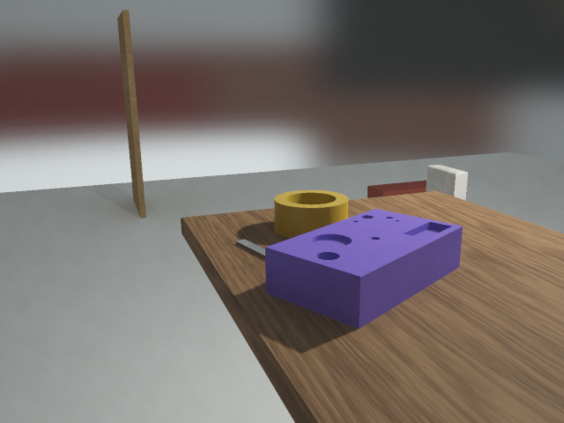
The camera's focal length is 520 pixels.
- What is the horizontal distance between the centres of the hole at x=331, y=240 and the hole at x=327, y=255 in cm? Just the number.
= 5.1
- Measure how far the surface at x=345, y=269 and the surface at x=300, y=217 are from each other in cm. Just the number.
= 25.1
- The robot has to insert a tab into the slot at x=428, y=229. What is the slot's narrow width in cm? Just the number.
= 2.9
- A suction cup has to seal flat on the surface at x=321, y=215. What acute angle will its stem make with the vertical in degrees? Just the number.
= 90
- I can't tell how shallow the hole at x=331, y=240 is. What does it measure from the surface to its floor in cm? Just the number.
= 0.6
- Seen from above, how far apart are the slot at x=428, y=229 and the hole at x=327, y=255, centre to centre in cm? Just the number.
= 15.1
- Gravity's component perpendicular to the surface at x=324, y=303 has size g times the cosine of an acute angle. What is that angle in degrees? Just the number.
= 90
